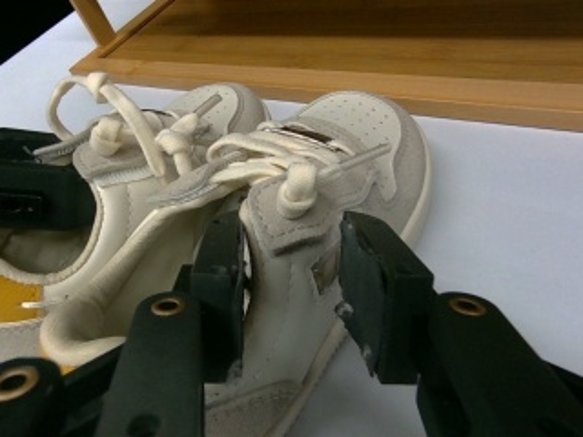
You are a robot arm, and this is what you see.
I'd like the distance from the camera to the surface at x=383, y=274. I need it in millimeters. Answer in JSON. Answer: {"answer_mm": 73}
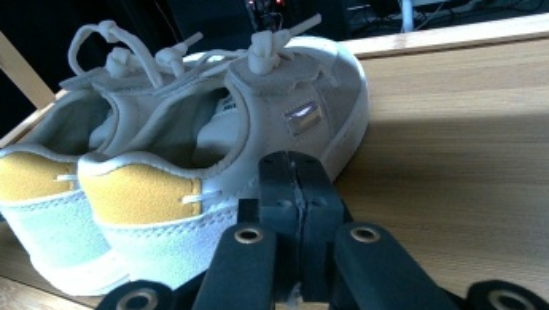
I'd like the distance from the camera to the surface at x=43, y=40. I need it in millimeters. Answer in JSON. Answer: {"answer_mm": 1163}
